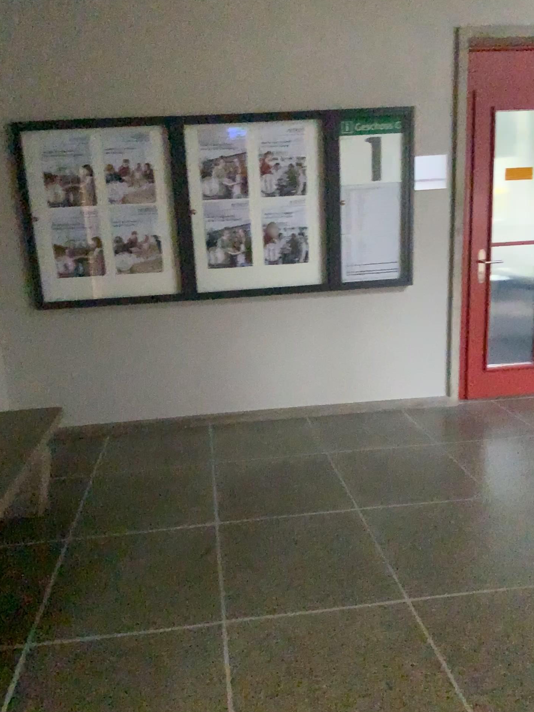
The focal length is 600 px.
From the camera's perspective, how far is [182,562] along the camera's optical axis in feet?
8.18

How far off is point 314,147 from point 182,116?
85cm

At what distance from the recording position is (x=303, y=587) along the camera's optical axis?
229 cm

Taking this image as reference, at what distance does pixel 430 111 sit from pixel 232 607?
3.19 metres

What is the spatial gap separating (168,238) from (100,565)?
2.09 m

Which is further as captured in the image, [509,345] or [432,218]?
[509,345]

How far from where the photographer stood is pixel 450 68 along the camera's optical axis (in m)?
3.78

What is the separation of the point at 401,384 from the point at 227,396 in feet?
4.07

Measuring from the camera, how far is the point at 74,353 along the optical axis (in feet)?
12.9

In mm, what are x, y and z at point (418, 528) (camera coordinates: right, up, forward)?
(675, -767, 2673)

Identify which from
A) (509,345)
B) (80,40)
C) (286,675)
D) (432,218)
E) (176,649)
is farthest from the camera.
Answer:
(509,345)

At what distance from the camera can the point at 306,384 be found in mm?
4180

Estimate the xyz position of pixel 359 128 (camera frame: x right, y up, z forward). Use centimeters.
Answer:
(59, 145, 380)

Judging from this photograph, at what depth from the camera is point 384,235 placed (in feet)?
13.1

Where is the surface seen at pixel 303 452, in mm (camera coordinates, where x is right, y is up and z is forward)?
(216, -573, 3567)

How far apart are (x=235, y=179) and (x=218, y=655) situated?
9.14 feet

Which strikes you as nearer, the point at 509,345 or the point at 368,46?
the point at 368,46

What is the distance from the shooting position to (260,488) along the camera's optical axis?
10.2 feet

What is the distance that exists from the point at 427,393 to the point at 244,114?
2260mm

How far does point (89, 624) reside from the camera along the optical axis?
7.01ft

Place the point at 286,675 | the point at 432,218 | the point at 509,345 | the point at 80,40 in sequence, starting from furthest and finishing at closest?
the point at 509,345
the point at 432,218
the point at 80,40
the point at 286,675

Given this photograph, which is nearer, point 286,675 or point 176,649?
point 286,675

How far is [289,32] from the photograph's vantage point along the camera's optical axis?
3.63 m
